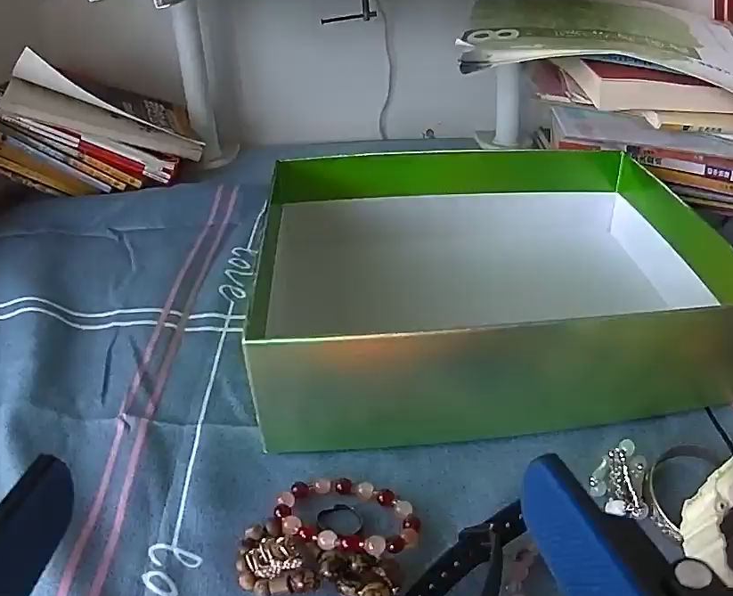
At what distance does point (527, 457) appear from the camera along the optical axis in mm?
254

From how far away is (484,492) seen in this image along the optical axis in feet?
0.786

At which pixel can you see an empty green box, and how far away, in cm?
(509, 370), 23.3 cm

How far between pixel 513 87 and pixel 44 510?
1.917 ft

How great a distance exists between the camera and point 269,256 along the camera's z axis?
1.009ft

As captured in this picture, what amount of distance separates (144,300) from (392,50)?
419 millimetres

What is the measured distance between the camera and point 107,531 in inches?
8.53

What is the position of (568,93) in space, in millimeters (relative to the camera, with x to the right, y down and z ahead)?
(181, -176, 434)

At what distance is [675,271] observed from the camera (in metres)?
0.336

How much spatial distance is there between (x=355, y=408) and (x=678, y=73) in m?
0.383

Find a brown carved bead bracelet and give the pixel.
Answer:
[318,570]

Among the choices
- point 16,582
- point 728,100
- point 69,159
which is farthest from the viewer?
point 69,159

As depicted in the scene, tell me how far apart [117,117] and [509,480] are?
48.6 cm

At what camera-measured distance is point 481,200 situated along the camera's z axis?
1.326 ft

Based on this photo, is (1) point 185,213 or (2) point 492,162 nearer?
(2) point 492,162

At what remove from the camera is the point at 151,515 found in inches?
8.95

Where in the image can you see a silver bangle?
(665, 494)

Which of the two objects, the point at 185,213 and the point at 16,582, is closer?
the point at 16,582

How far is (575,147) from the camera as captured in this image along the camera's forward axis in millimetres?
466

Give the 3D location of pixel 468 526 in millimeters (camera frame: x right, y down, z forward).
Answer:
(47, 100, 225)
